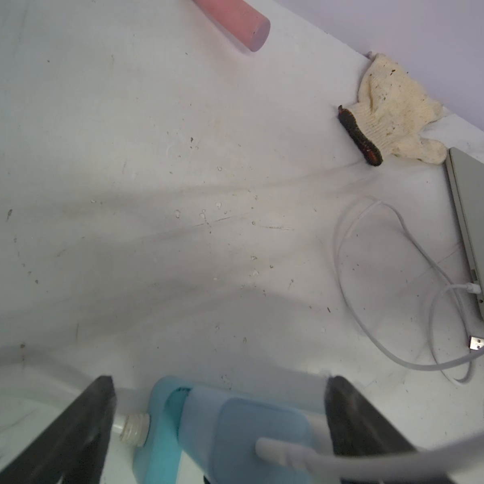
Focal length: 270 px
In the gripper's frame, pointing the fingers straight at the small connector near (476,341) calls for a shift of 26 cm to the right and 13 cm down.
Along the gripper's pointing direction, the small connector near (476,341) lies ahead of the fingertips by 15 cm.
